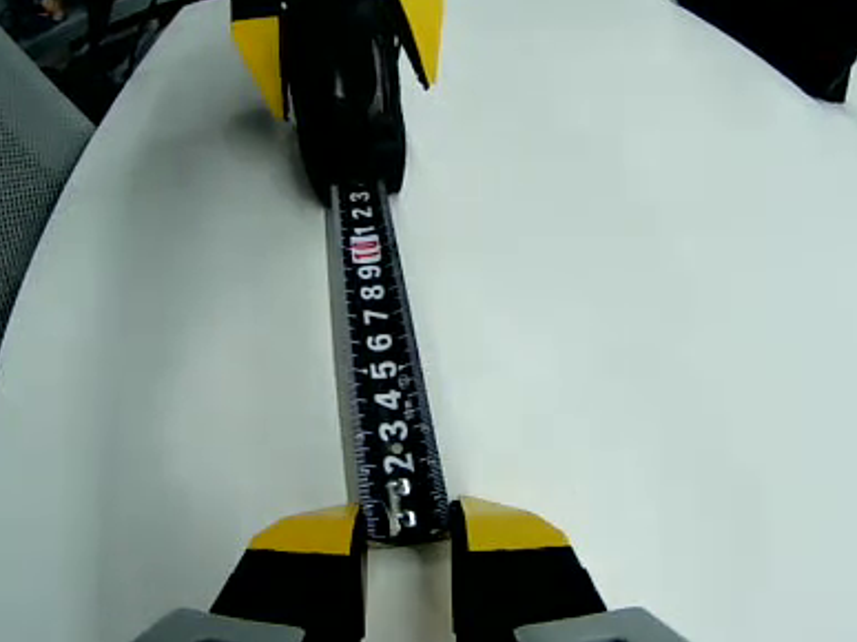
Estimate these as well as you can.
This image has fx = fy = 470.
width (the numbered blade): 2.3 centimetres
